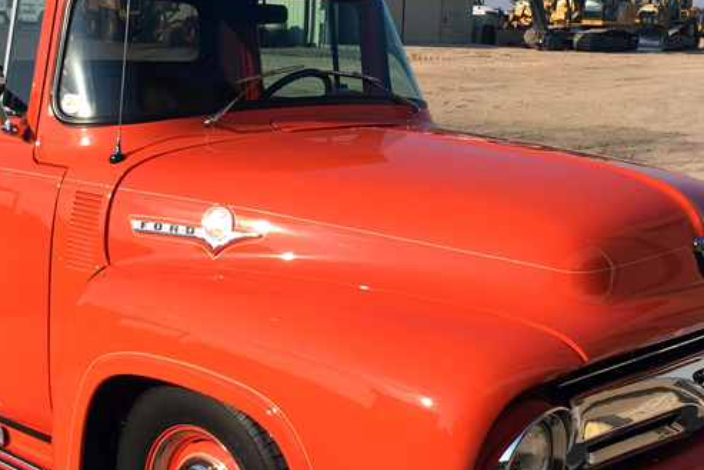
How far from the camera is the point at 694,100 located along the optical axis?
894 inches

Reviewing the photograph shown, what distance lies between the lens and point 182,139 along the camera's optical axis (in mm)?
3365

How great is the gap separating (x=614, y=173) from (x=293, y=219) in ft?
3.22

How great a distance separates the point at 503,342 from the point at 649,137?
582 inches

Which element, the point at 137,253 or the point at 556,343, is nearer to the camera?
the point at 556,343

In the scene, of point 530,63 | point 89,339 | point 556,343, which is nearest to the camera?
point 556,343

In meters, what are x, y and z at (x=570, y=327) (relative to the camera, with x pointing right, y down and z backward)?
(0.52, 0.22, -2.54)

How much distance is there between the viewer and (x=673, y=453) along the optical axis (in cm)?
306

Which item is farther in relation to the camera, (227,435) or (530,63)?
(530,63)

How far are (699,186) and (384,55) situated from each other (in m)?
1.35

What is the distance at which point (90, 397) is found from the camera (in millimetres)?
2967

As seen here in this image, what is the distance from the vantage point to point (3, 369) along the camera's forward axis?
11.5 feet

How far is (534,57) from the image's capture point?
130ft

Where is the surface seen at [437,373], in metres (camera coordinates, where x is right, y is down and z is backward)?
(0.19, 0.31, -2.34)

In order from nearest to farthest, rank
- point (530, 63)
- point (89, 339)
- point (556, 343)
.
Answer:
point (556, 343)
point (89, 339)
point (530, 63)

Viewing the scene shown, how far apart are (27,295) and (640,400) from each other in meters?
1.91

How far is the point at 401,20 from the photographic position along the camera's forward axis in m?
48.3

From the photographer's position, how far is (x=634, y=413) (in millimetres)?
2757

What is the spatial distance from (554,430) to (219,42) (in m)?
1.79

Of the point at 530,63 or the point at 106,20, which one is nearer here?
the point at 106,20

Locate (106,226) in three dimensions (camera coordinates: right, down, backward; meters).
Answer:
(-0.75, -0.03, -3.19)

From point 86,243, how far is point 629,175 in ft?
5.39

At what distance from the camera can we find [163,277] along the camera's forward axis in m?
2.93
